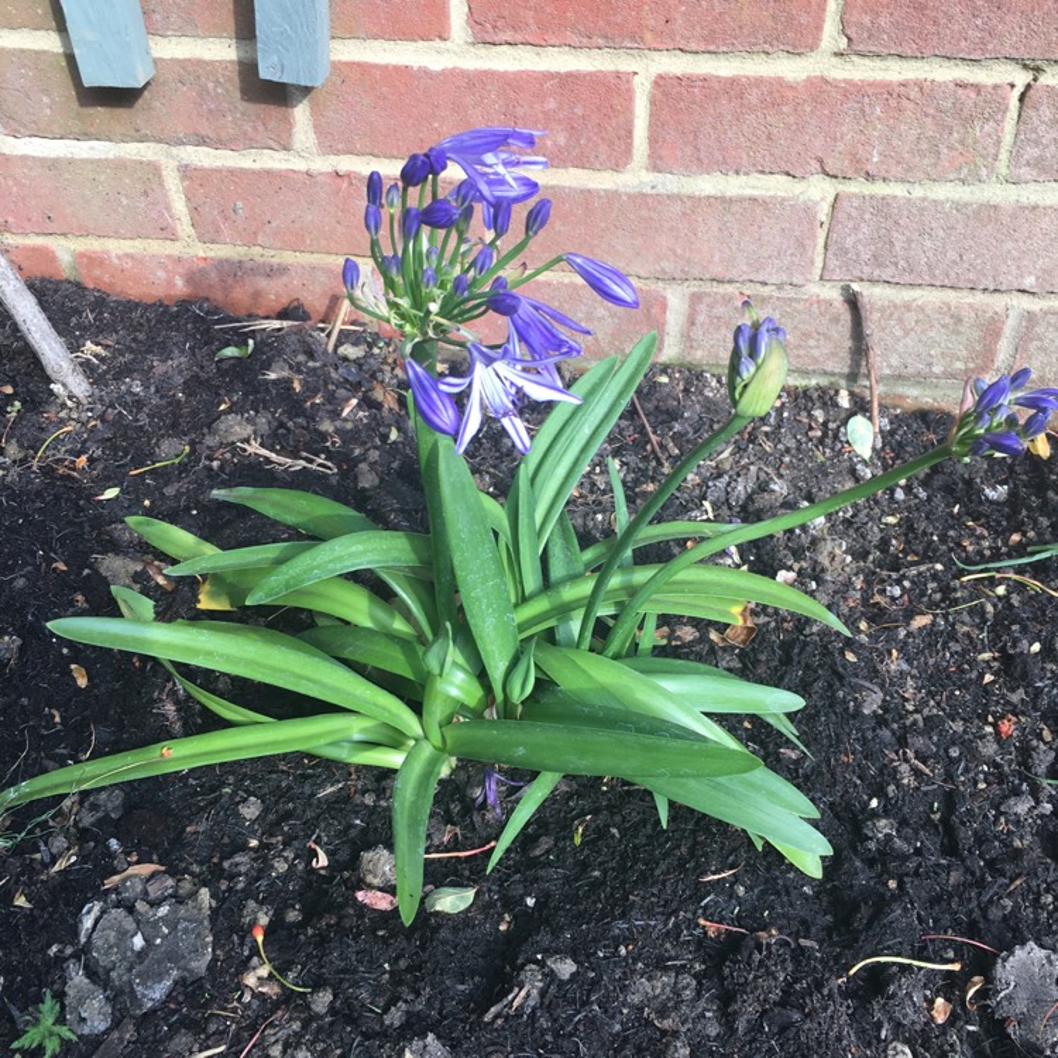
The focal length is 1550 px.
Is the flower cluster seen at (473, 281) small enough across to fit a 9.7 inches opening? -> Yep
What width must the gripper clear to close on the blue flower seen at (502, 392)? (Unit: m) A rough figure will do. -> Best guess: 0.06 meters.
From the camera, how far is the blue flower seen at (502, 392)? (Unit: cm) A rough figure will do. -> Somewhere near 71 centimeters.
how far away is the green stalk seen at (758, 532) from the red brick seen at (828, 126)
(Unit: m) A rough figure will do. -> About 0.39 meters, straight-line.
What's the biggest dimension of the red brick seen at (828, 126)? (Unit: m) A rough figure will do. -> It's 0.22 meters long.
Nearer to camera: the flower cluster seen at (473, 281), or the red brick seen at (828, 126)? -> Pretty sure it's the flower cluster.
